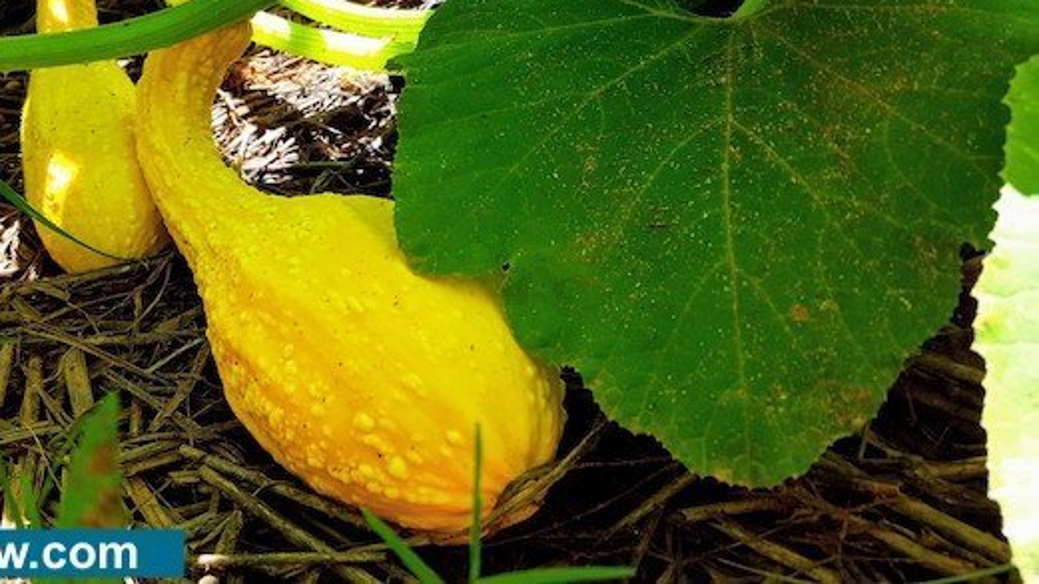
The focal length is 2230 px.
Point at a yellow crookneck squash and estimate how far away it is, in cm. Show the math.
Location: (338, 323)
Opposite edges: (138, 84), (493, 503)
Size in the image = sqrt((493 - 138)^2 + (503 - 84)^2) = 549 px
Real size: about 17.0 cm
Depth = focal length * real size / size in the image = 2230 * 17.0 / 549 = 69.1 cm
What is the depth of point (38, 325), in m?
0.797
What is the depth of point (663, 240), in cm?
67.0
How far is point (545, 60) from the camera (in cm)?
70.5
